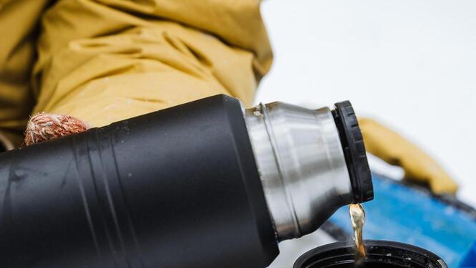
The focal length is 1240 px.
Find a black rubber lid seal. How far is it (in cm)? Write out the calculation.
Pixel: (354, 152)
Opposite edges: (341, 101), (366, 201)
Apparent size = √((366 − 341)² + (201 − 101)²) = 103 px
True size ≈ 4.5 cm
Distance = focal length × true size ÷ apparent size = 1240 × 4.5 ÷ 103 = 54.2 cm
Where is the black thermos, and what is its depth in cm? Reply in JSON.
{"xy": [43, 233], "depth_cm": 54.7}
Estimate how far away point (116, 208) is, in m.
0.542
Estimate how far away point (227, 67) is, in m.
0.818
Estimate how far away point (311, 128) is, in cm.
54.0
